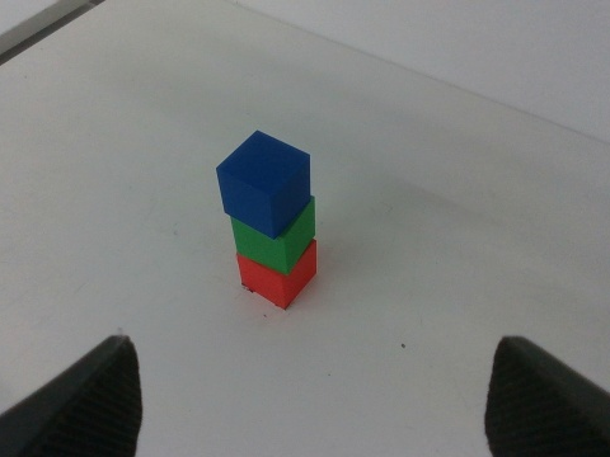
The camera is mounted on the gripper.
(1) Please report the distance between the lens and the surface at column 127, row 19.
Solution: approximately 780 mm
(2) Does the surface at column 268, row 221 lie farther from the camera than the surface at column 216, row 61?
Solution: no
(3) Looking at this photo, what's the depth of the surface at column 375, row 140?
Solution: approximately 638 mm
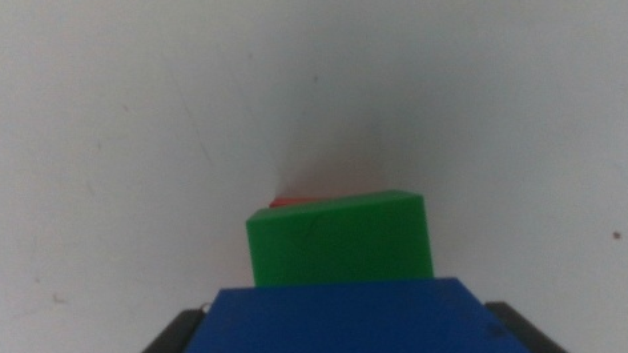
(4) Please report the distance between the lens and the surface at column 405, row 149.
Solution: approximately 266 mm
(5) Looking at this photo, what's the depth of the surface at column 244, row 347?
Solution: approximately 106 mm
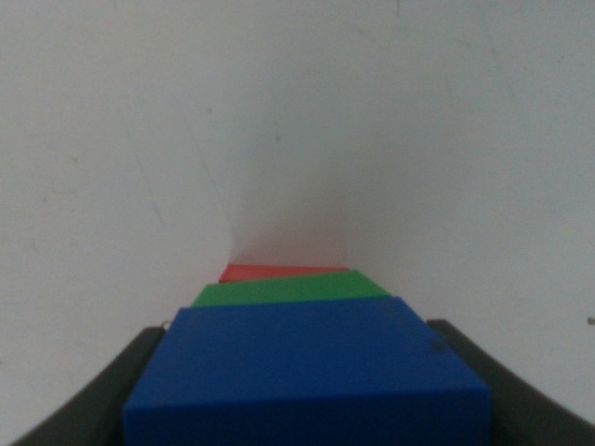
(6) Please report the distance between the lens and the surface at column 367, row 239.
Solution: approximately 236 mm
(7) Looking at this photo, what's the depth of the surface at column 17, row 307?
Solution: approximately 228 mm
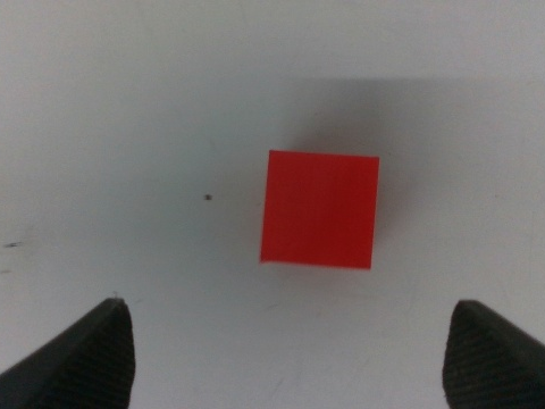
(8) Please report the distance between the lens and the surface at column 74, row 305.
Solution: approximately 291 mm
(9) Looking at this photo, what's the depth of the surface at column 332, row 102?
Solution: approximately 282 mm
